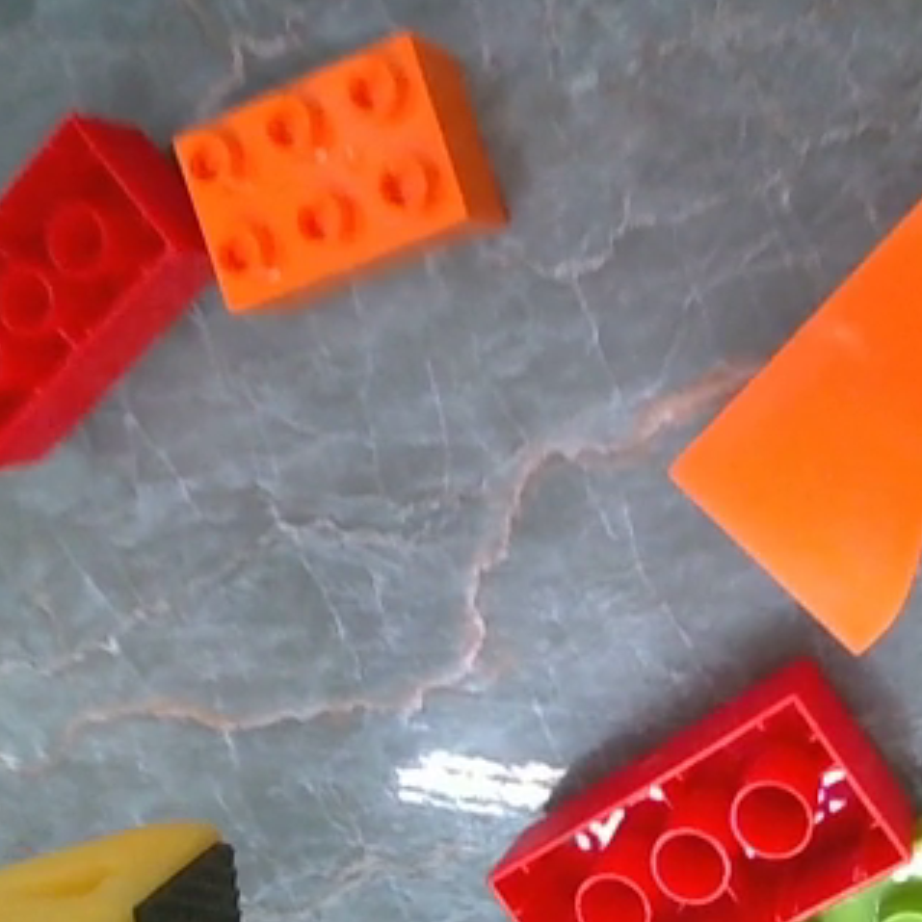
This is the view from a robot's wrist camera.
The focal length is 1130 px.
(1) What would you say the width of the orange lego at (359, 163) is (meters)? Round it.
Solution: 0.03
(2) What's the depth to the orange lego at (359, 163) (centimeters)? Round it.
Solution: 19
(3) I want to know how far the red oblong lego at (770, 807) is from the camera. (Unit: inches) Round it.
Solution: 7
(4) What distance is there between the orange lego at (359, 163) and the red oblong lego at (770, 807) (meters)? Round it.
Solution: 0.12
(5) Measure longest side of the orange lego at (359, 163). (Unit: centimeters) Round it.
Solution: 5
